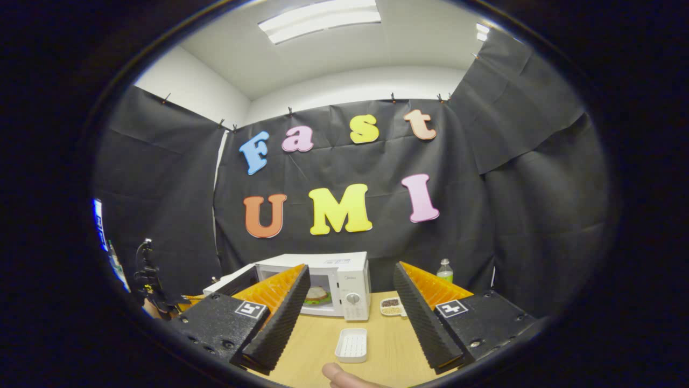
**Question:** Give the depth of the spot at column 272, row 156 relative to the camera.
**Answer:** The estimated depth of the spot at column 272, row 156 from the camera is 1067 millimeters.

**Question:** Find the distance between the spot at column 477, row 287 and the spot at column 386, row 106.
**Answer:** The straight-line distance between the spot at column 477, row 287 and the spot at column 386, row 106 is 1501 millimeters.

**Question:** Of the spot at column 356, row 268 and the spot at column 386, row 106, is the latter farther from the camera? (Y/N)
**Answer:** Y.

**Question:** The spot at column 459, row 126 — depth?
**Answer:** The camera sees the spot at column 459, row 126 at a depth of 893 millimeters.

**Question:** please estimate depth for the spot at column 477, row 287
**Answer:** The picture puts the spot at column 477, row 287 at a depth of 654 millimeters.

